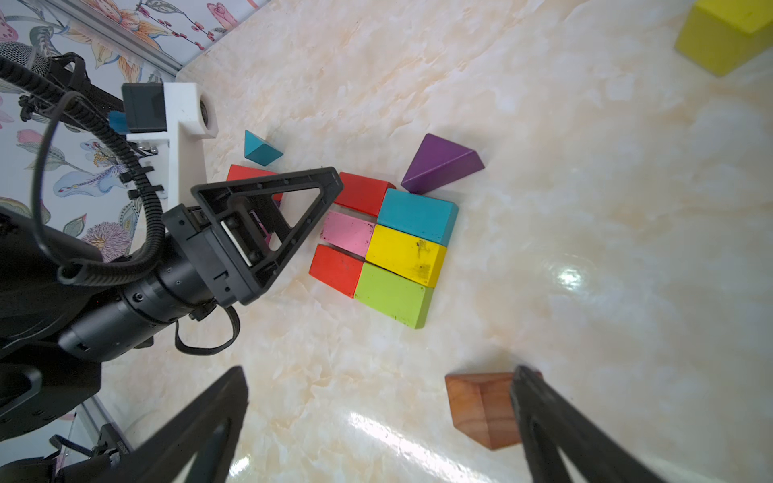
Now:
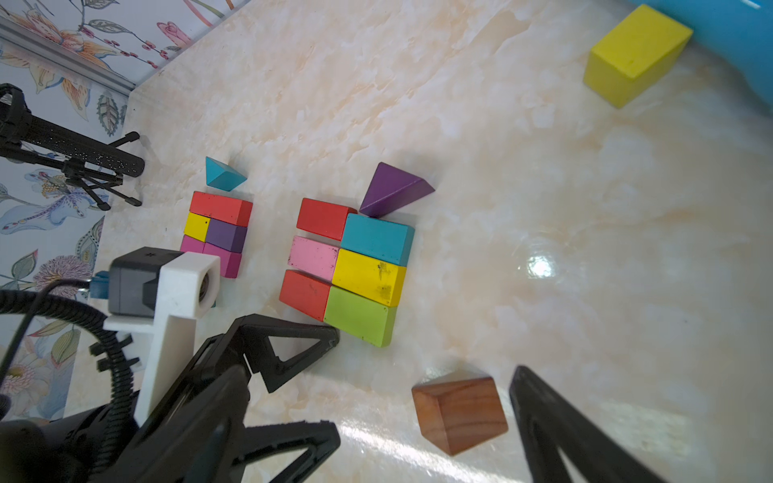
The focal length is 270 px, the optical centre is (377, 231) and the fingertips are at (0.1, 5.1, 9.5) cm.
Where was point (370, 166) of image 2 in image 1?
[414, 140]
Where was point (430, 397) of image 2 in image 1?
[470, 385]
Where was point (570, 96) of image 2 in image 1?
[656, 64]
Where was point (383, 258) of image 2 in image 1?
[422, 236]
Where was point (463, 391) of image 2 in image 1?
[507, 382]
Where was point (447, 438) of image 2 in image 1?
[488, 431]
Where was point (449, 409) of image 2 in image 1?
[491, 399]
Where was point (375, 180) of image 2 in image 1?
[420, 152]
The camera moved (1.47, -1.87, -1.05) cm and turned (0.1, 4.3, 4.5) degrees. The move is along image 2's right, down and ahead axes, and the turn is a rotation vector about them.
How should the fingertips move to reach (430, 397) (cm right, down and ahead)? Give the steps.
Match in image 1: (470, 385)
Lens distortion: small
With the camera's turn undone = (470, 385) rotated by (-0.1, -4.3, -4.5) degrees = (459, 375)
Disparity in x = 459 - 430 = 29 px
Pixels from centre = 459 - 377 = 82 px
Depth = (focal length * move right - pixels from centre * move ahead) / disparity = (270 * 1.47 - 82 * (-1.05)) / 29 = (396.9 - (-86.1)) / 29 = 483 / 29 = 16.7 cm
Right of the camera ~ 3.3 cm
Down from the camera ~ 9.6 cm
Offset = (right, down, depth) - fingertips = (3.3, 9.6, 16.7) - (0.1, 5.1, 9.5) = (3.2, 4.5, 7.2) cm
Is that point where the fingertips would close? no
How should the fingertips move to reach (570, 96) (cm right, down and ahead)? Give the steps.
Match in image 1: (656, 64)
Lens distortion: small
With the camera's turn undone = (656, 64) rotated by (-0.1, -4.3, -4.5) degrees = (604, 57)
Disparity in y = 57 - 96 = -39 px
Pixels from centre = 57 - 231 = -174 px
Depth = (focal length * move down - pixels from centre * move ahead) / disparity = (270 * (-1.87) - (-174) * (-1.05)) / (-39) = (-504.9 - 182.7) / (-39) = -687.6 / (-39) = 17.6 cm
Right of the camera ~ 12.6 cm
Down from the camera ~ -8.2 cm
Offset = (right, down, depth) - fingertips = (12.6, -8.2, 17.6) - (0.1, 5.1, 9.5) = (12.5, -13.3, 8.1) cm
Is that point where the fingertips would close? no
